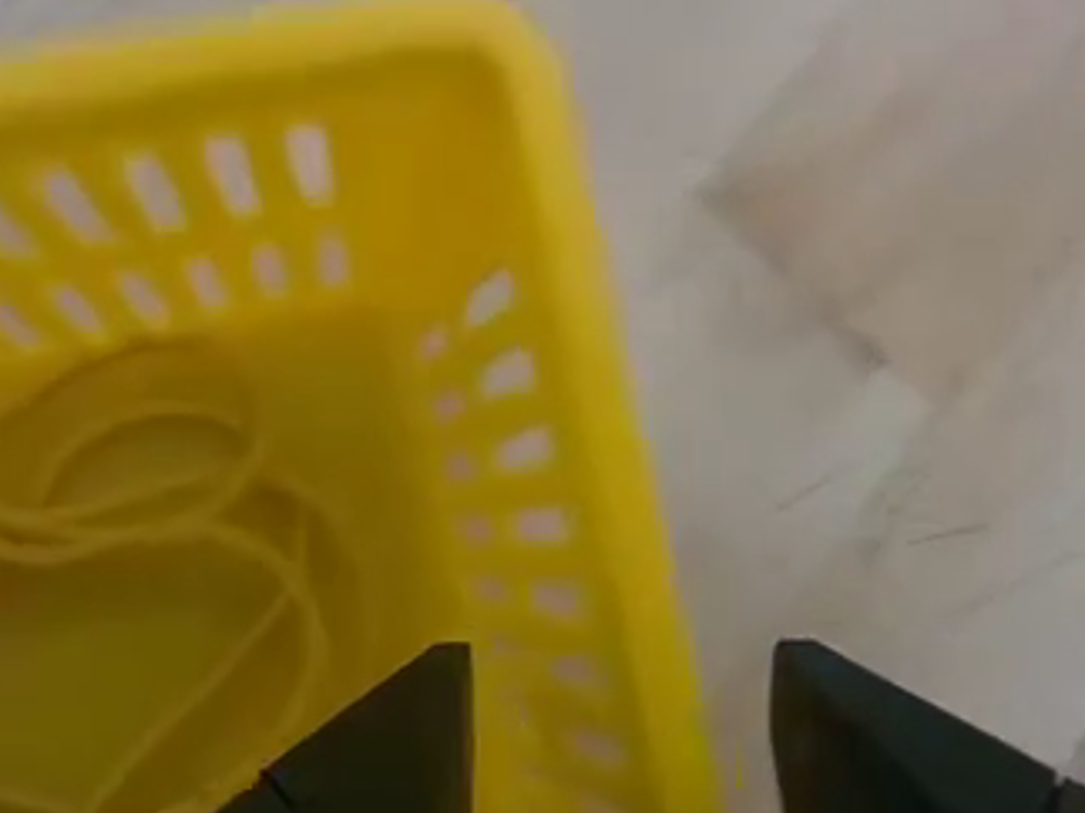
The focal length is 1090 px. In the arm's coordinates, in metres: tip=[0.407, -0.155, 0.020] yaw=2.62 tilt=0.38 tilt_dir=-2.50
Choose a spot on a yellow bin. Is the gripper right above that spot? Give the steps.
Yellow bin: pixel (555, 549)
Spot straight below the gripper: (630, 681)
Offset right in the picture ≈ -0.008 m
Offset up in the picture ≈ 0.014 m
Picture right, in the arm's axes = (cos(yaw), sin(yaw)) = (cos(2.62), sin(2.62)) = (-0.867, 0.498)
Picture up, in the arm's axes = (-sin(yaw), cos(yaw)) = (-0.498, -0.867)
Move = offset right · picture right + offset up · picture up = -0.008 · (-0.867, 0.498) + 0.014 · (-0.498, -0.867) = (0.000, -0.016) m
Target = tip + move = (0.407, -0.155) + (0.000, -0.016) = (0.407, -0.171) m
Length of the move = √(0.000² + (-0.016)²) = 0.016 m
Lined up (within 0.02 m)? 0.016 < 0.02, so yes
